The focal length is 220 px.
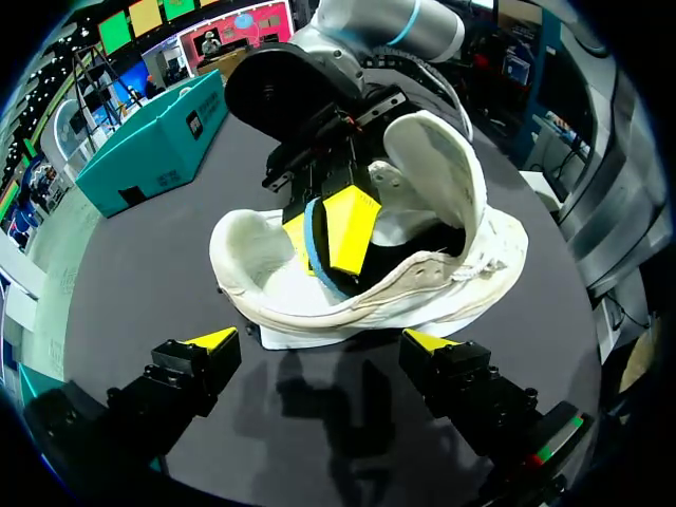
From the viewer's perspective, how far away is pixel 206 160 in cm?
36.8

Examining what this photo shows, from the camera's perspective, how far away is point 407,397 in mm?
154

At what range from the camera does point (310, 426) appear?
0.147m

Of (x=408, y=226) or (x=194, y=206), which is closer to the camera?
(x=408, y=226)

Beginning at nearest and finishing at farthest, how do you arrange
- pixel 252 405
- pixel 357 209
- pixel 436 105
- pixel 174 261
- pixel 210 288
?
pixel 357 209 → pixel 252 405 → pixel 210 288 → pixel 174 261 → pixel 436 105

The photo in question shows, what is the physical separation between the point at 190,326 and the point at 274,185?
0.174m

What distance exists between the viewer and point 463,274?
0.373ft

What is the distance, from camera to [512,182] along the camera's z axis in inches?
10.89

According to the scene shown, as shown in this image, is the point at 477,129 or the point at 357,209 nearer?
the point at 357,209

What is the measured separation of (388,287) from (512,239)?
0.468 feet

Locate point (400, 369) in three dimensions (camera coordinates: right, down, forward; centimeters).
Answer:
(6.1, 10.1, 16.9)

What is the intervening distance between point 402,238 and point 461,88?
9.222 feet

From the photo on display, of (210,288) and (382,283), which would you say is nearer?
(382,283)

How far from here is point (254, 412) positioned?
15.4 centimetres

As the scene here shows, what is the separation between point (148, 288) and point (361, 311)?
0.288m

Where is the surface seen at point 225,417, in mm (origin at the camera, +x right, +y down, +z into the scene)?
(-99, 155, 150)

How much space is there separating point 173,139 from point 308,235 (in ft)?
1.120

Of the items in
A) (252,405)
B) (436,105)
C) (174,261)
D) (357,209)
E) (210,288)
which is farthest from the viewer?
(436,105)

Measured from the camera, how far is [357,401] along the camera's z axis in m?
0.157

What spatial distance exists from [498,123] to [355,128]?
123.16 inches

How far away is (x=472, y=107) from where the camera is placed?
1889 mm

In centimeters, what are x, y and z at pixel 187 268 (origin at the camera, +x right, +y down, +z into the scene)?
(-17.9, 2.0, 23.8)

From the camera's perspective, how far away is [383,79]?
1.844 feet
